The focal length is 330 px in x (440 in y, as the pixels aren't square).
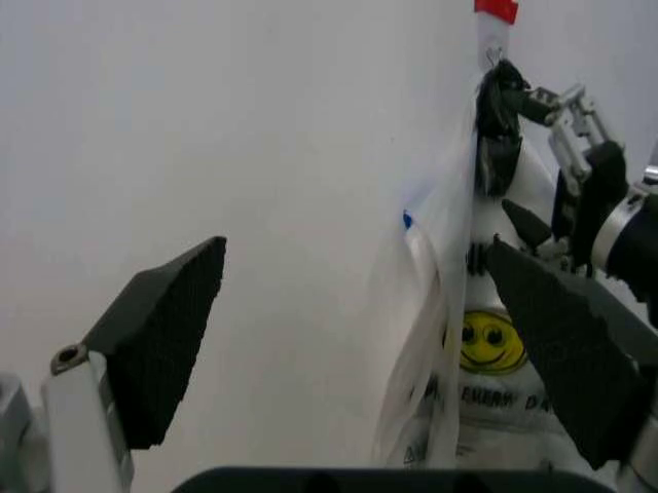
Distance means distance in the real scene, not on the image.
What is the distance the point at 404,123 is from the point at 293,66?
0.487 ft

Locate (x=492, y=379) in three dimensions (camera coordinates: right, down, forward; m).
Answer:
(0.221, 0.132, 0.443)

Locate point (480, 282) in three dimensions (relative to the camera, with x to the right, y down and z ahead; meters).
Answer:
(0.207, 0.036, 0.451)

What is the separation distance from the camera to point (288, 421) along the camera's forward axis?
0.451 metres

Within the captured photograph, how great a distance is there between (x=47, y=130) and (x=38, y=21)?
87mm

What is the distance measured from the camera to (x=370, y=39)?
41.0 centimetres

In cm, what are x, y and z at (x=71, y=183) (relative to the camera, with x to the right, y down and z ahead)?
(-29.9, -5.6, 38.9)

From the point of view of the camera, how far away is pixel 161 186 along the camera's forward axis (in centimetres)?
40.1

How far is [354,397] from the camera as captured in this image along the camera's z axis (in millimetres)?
457

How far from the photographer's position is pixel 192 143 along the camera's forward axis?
400mm

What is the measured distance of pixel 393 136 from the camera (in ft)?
1.399

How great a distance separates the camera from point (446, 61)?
424 millimetres

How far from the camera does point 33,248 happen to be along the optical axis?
0.392 meters

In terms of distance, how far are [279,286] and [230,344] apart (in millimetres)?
85

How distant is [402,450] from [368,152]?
0.978 ft

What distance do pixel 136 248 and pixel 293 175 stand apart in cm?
20.3

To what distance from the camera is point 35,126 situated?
1.238 feet

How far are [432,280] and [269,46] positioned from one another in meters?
0.279
